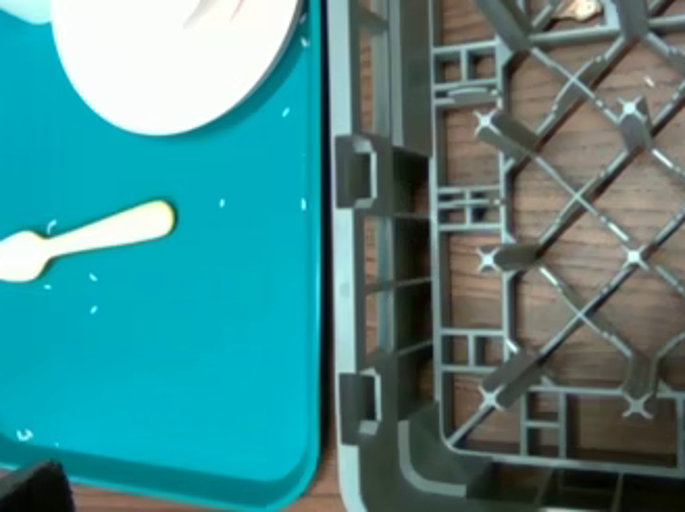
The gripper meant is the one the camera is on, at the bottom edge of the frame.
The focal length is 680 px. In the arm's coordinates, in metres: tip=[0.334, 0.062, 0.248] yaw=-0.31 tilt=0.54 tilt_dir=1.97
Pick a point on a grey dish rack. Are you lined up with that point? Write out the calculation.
Grey dish rack: at (573, 490)
Going straight down, the gripper lands at: (581, 313)
Offset right in the picture ≈ -0.002 m
Offset up in the picture ≈ -0.083 m
Picture right, in the arm's axes = (cos(yaw), sin(yaw)) = (cos(-0.31), sin(-0.31)) = (0.952, -0.305)
Picture up, in the arm's axes = (-sin(yaw), cos(yaw)) = (0.305, 0.952)
Move = offset right × picture right + offset up × picture up = -0.002 × (0.952, -0.305) + (-0.083) × (0.305, 0.952) = (-0.027, -0.078) m
New position = tip + move = (0.334, 0.062) + (-0.027, -0.078) = (0.307, -0.016) m
Distance to move = √((-0.027)² + (-0.078)²) = 0.083 m
Lined up (within 0.02 m)? 0.083 ≥ 0.02, so no
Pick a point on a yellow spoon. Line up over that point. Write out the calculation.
Yellow spoon: at (21, 254)
Going straight down, the gripper lands at: (581, 313)
Offset right in the picture ≈ -0.367 m
Offset up in the picture ≈ 0.020 m
Picture right, in the arm's axes = (cos(yaw), sin(yaw)) = (cos(-0.31), sin(-0.31)) = (0.952, -0.305)
Picture up, in the arm's axes = (-sin(yaw), cos(yaw)) = (0.305, 0.952)
Move = offset right × picture right + offset up × picture up = -0.367 × (0.952, -0.305) + 0.020 × (0.305, 0.952) = (-0.343, 0.131) m
New position = tip + move = (0.334, 0.062) + (-0.343, 0.131) = (-0.009, 0.193) m
Distance to move = √((-0.343)² + 0.131²) = 0.367 m
Lined up already (within 0.02 m)? 0.367 ≥ 0.02, so no
